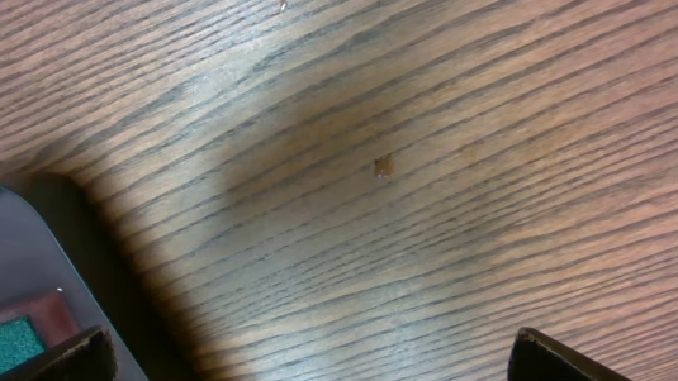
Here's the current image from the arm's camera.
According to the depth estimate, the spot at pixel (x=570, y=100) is 191 mm from the camera.
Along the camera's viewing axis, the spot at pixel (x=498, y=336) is 222 mm out.
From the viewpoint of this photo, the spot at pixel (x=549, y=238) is 208 mm away.
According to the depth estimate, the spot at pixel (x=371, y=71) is 179 mm from the camera.
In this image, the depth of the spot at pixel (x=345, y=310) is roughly 210 mm.
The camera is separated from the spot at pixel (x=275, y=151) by 185 mm.
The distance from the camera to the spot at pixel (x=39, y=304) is 185 mm.
